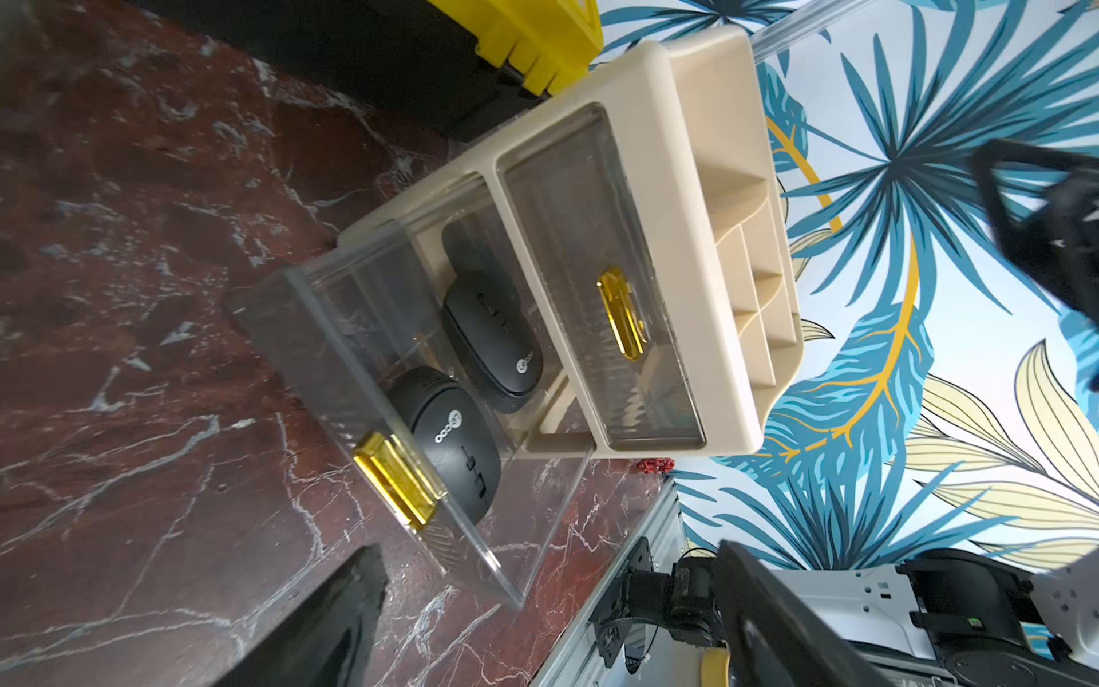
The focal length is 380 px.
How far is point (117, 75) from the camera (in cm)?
20.9
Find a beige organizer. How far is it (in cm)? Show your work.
Position in the image: (627, 184)
Edge pixels: (527, 114), (738, 453)
Span in the image = sqrt((738 - 527)^2 + (453 - 114)^2) = 399 px
Actual span ≈ 20.2 cm
Distance = focal length * actual span / span in the image = 380 * 20.2 / 399 = 19.2 cm
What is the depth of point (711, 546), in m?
0.83
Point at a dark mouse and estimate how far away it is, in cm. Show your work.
Position in the image: (433, 404)
Edge pixels: (410, 370), (494, 496)
Span in the image = sqrt((494 - 410)^2 + (496 - 370)^2) = 151 px
Actual span ≈ 8.8 cm
Distance = focal length * actual span / span in the image = 380 * 8.8 / 151 = 22.1 cm
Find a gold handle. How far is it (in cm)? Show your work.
Position in the image: (627, 325)
Edge pixels: (607, 268), (639, 357)
Span in the image = sqrt((639 - 607)^2 + (357 - 268)^2) = 95 px
Actual span ≈ 4.9 cm
Distance = focal length * actual span / span in the image = 380 * 4.9 / 95 = 19.6 cm
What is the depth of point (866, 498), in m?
0.67
